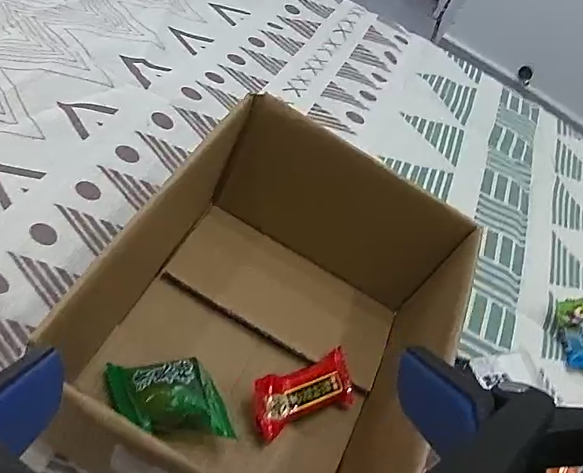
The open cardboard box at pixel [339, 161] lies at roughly 32 cm from the camera.
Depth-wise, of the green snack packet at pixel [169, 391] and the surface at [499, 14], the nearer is the green snack packet at pixel [169, 391].
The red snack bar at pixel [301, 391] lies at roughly 30 cm from the camera.
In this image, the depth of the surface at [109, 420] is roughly 18 cm.
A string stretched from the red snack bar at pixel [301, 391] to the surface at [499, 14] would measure 149 cm.
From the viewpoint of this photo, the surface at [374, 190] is 33 cm away.
